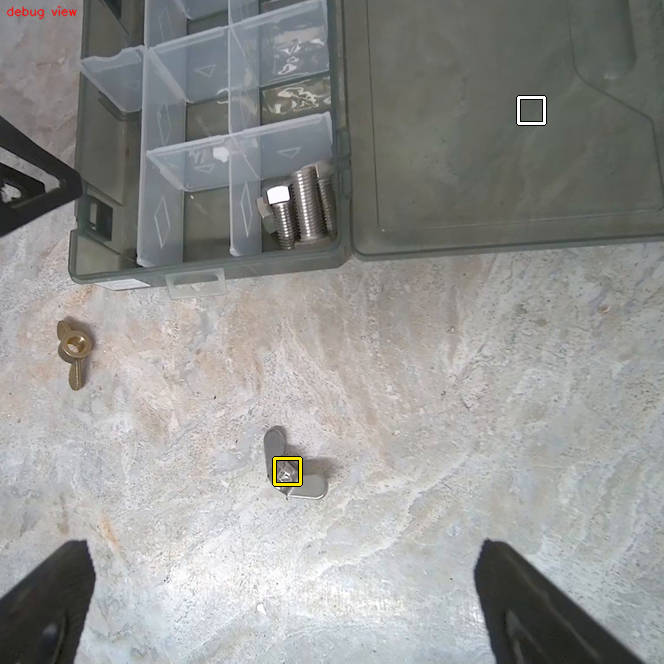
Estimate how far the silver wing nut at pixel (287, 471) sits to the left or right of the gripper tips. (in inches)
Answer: 0.2 inches right
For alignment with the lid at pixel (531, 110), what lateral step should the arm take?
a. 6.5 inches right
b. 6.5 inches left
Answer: a. 6.5 inches right
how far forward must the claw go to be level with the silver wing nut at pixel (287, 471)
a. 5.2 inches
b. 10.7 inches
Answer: a. 5.2 inches
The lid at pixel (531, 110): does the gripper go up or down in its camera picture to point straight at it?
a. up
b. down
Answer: a. up
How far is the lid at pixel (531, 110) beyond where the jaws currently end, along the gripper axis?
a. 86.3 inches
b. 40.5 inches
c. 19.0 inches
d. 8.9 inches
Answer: d. 8.9 inches
